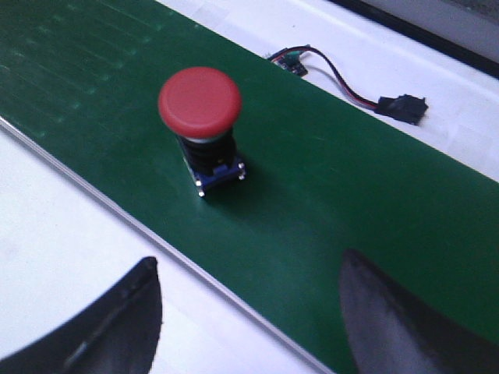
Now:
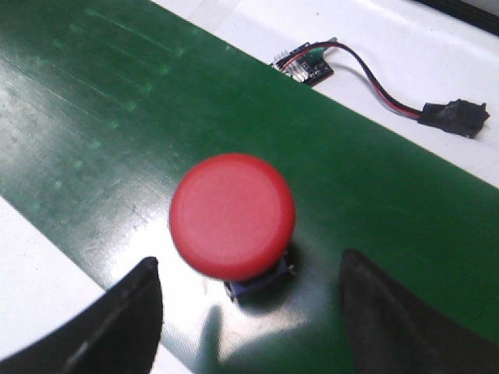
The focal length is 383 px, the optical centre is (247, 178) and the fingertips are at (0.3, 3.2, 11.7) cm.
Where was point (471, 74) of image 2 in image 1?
[415, 77]
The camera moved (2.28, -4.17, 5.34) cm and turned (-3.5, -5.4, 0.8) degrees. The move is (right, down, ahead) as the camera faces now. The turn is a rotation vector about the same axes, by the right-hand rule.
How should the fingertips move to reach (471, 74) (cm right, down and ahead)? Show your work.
Same point in image 1: (415, 77)
Lens distortion: small
Without the rotation = (415, 77) rotated by (3.5, 5.4, -0.8) degrees = (462, 43)
Parallax in y = 43 − 74 = -31 px
Pixels from centre = 43 − 178 = -135 px
Depth = (focal length × move down − pixels from centre × move ahead) ÷ parallax = (383 × (-4.17) − (-135) × 5.34) ÷ (-31) = (-1597.11 − (-720.9)) ÷ (-31) = -876.21 ÷ (-31) = 28.3 cm
Right of the camera ≈ 16.3 cm
Down from the camera ≈ -7.6 cm
From the fingertips = (right, down, depth) − fingertips = (16.3, -7.6, 28.3) − (0.3, 3.2, 11.7) = (16.0, -10.8, 16.6) cm
Between the fingers? no
